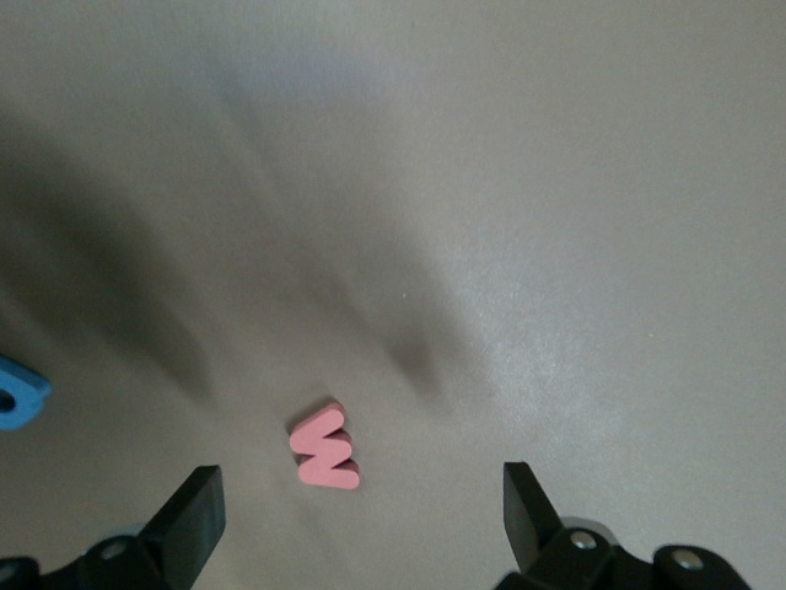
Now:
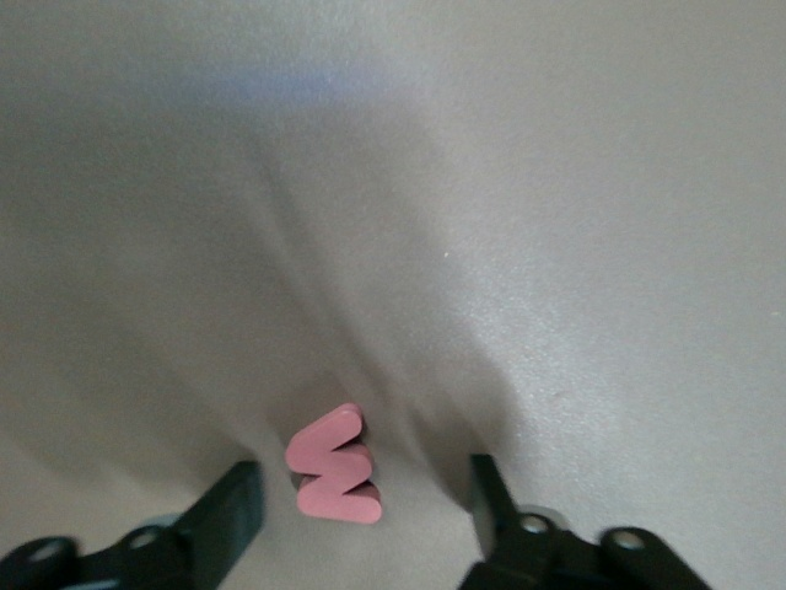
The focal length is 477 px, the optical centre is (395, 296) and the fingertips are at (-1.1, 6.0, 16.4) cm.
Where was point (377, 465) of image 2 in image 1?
[356, 446]
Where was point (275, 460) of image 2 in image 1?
[282, 444]
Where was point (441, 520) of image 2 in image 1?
[405, 485]
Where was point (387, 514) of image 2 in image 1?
[364, 482]
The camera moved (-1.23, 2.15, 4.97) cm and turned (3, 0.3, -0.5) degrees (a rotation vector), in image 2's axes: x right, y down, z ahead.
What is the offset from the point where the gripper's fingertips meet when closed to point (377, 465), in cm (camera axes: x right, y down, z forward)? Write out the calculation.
Match in image 1: (356, 446)
Lens distortion: small
With the camera's turn undone = (356, 446) rotated by (-3, -0.3, 0.5) degrees = (351, 474)
Shift in x = 351 - 377 = -26 px
Pixels from centre = 351 - 395 = -44 px
Depth = (focal length * move right - pixels from centre * move ahead) / shift = (477 * (-1.23) - (-44) * 4.97) / (-26) = (-586.71 - (-218.68)) / (-26) = -368.03 / (-26) = 14.2 cm
Right of the camera = (x - centre x) * depth / focal length = (377 - 395) * 14.2 / 477 = -0.5 cm
Down from the camera = (y - centre y) * depth / focal length = (465 - 296) * 14.2 / 477 = 5.0 cm
Offset = (right, down, depth) - fingertips = (-0.5, 5.0, 14.2) - (-1.1, 6.0, 16.4) = (0.6, -1.0, -2.2) cm
Would closing now pinch that exact spot? maybe
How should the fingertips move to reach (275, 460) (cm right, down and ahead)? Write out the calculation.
Match in image 1: (282, 444)
Lens distortion: small
With the camera's turn undone = (282, 444) rotated by (-3, -0.3, 0.5) degrees = (276, 471)
Shift in y = 471 - 460 = 11 px
Pixels from centre = 471 - 296 = 175 px
Depth = (focal length * move down - pixels from centre * move ahead) / shift = (477 * 2.15 - 175 * 4.97) / 11 = (1025.55 - 869.75) / 11 = 155.8 / 11 = 14.2 cm
Right of the camera = (x - centre x) * depth / focal length = (275 - 395) * 14.2 / 477 = -3.6 cm
Down from the camera = (y - centre y) * depth / focal length = (460 - 296) * 14.2 / 477 = 4.9 cm
Offset = (right, down, depth) - fingertips = (-3.6, 4.9, 14.2) - (-1.1, 6.0, 16.4) = (-2.5, -1.1, -2.2) cm
Would closing now pinch that exact spot? maybe
